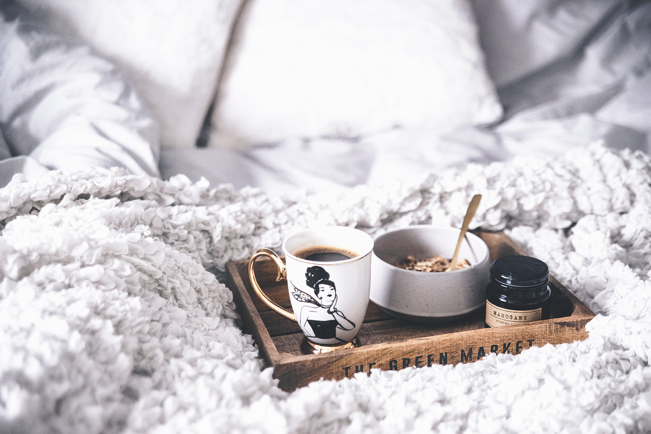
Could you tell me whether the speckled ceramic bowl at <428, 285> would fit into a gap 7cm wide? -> no
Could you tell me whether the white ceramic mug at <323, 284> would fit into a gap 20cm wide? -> yes
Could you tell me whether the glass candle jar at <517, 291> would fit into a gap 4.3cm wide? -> no
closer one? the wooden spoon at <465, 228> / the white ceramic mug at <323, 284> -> the white ceramic mug
